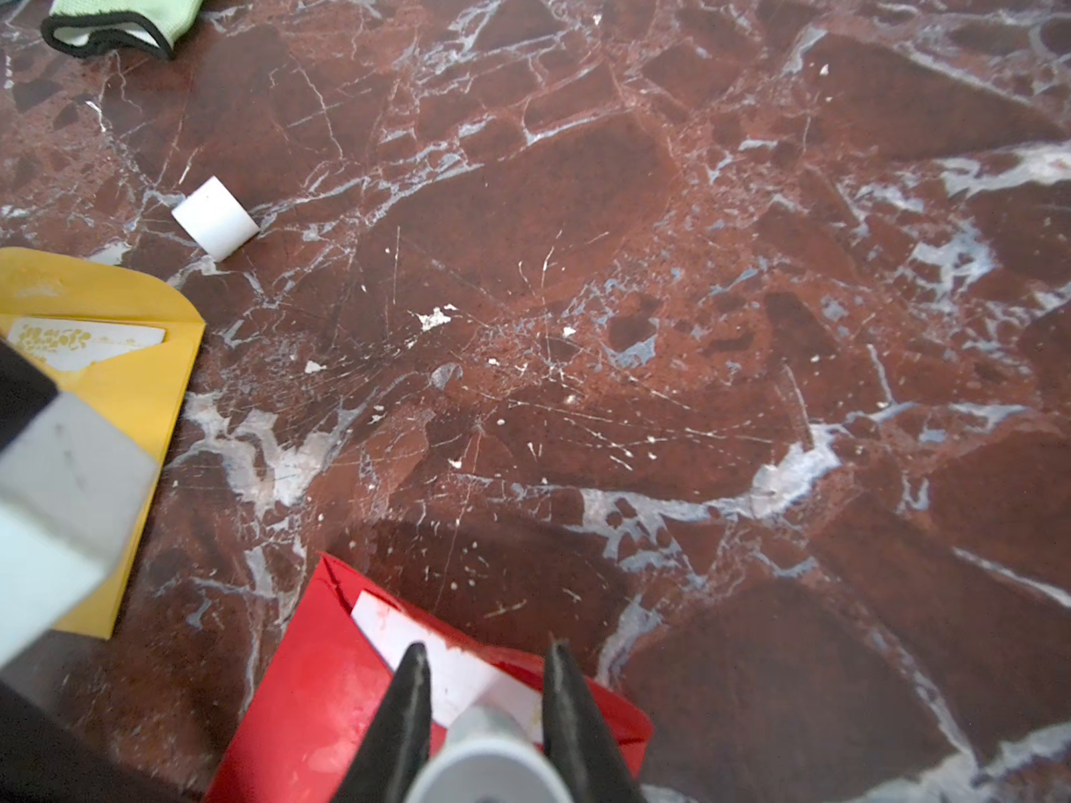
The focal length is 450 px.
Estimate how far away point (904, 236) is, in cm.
16.8
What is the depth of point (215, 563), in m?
0.157
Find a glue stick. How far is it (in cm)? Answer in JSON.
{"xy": [490, 757], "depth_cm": 6.6}
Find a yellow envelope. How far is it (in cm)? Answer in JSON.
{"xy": [148, 389], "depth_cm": 17.7}
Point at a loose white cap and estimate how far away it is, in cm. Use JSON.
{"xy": [215, 219], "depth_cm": 18.1}
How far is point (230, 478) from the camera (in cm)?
16.6
